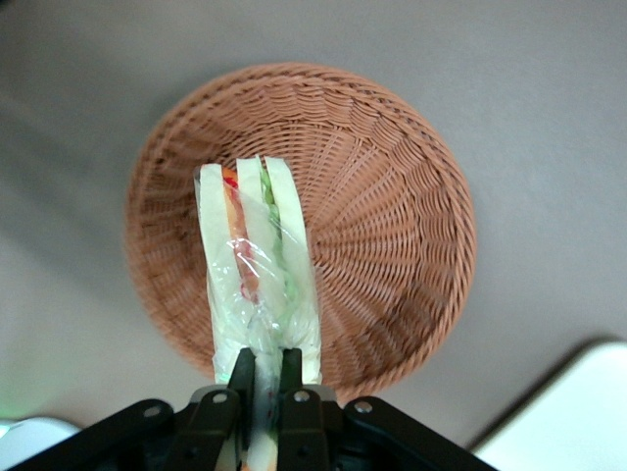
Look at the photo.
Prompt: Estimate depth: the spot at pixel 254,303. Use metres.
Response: Estimated at 0.170 m.

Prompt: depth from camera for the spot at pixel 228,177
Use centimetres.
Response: That's 21.7 cm.

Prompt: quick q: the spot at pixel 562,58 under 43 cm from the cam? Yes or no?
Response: yes

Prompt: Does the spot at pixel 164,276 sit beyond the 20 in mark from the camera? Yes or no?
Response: no

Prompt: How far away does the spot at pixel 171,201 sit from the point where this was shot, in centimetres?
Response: 33.9 cm.

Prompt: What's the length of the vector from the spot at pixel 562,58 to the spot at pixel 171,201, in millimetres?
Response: roughly 340 mm

